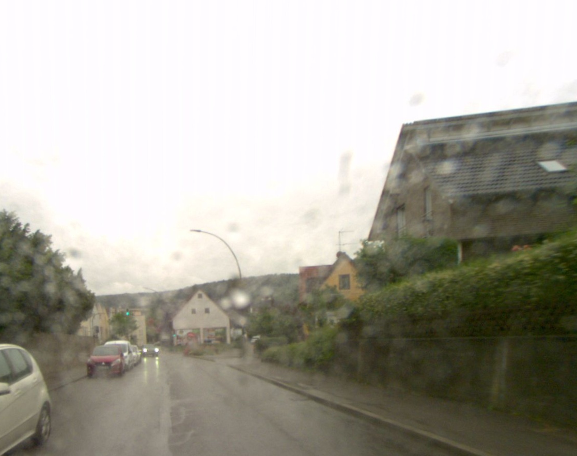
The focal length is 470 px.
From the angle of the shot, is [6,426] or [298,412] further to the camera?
[298,412]

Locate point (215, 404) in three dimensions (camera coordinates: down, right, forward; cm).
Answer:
(456, -187, 1178)

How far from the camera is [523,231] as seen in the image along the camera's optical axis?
21.0m

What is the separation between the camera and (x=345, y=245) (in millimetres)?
43817

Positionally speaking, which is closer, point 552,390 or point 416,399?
point 552,390

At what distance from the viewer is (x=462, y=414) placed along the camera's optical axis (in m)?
9.61

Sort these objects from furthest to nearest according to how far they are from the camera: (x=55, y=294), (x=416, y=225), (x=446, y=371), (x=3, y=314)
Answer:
(x=416, y=225), (x=55, y=294), (x=3, y=314), (x=446, y=371)

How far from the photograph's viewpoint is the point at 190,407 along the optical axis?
35.8 ft

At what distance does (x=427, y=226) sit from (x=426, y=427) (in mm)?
15270

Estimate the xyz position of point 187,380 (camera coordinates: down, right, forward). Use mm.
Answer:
(6278, -4202, 18881)

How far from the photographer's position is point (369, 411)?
1017 centimetres

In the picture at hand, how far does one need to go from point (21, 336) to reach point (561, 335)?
17973 mm

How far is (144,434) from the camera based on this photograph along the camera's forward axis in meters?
7.52

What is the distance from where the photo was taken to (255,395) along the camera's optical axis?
13.7 m

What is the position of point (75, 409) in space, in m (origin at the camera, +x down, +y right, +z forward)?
(4.35, -5.23, 10.28)

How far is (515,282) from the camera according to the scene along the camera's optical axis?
9260 millimetres

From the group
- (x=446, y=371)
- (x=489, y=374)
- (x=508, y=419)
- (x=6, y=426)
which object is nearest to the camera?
(x=6, y=426)

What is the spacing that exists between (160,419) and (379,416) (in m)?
4.49

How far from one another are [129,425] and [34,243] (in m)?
12.0

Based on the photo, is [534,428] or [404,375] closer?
[534,428]

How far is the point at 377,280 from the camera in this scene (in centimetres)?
1576

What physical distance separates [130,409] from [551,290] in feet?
28.1

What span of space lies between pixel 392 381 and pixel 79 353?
79.6 feet
